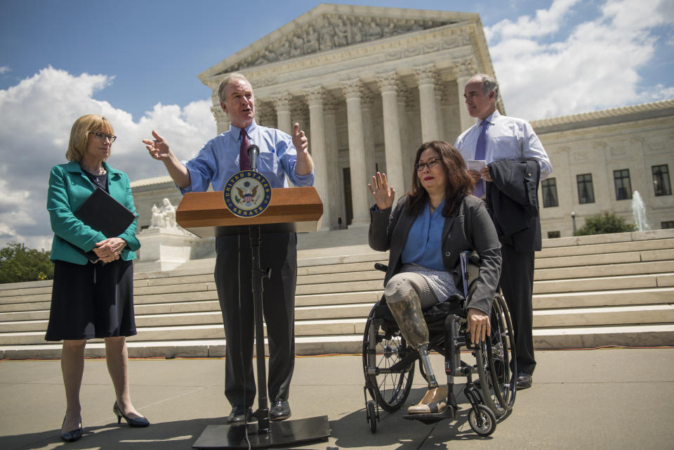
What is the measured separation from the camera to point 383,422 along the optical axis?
3213mm

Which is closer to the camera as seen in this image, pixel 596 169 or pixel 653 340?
pixel 653 340

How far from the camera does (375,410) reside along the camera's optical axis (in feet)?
10.8

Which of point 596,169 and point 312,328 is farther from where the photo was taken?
point 596,169

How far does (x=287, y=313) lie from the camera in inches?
141

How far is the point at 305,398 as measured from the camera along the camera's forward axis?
13.4 feet

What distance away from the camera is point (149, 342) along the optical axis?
8.24 metres

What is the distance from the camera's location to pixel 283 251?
141 inches

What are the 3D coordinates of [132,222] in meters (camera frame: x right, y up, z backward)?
(-1.54, 0.02, -3.85)

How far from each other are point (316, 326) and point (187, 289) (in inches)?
186

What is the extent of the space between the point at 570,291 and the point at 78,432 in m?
6.90

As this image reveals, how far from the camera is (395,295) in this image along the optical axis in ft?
9.39

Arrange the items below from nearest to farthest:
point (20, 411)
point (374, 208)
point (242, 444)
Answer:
point (242, 444) < point (374, 208) < point (20, 411)

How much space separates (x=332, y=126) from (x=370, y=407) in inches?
1199

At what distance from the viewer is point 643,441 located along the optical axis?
2480mm

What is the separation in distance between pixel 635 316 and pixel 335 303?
4.46 metres

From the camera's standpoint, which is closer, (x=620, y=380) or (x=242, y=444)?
(x=242, y=444)

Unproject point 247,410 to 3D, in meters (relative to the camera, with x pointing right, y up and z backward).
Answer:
(-0.59, -1.23, -3.39)

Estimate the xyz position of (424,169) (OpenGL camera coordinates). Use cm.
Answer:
(58, 37, -338)

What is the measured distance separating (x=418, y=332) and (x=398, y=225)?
85cm

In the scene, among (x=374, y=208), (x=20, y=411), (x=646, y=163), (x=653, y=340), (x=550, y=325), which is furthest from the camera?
(x=646, y=163)

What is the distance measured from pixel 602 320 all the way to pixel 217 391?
474 centimetres

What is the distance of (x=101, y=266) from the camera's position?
3.67 m
